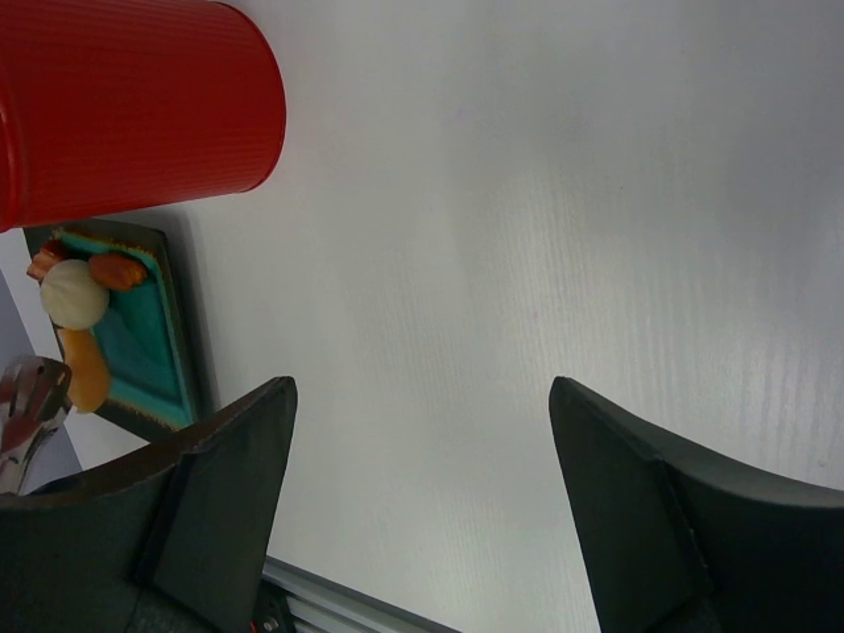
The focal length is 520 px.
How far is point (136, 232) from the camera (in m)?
0.367
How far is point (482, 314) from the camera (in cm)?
26.1
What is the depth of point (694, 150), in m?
0.189
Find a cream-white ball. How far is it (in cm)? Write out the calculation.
Pixel: (74, 300)
Edges: (52, 268), (93, 323)
Size in pixels = √((93 − 52)² + (323 − 268)²) = 69 px
True size ≈ 5.6 cm
Depth = focal length × true size / size in pixels = 520 × 5.6 / 69 = 42.2 cm
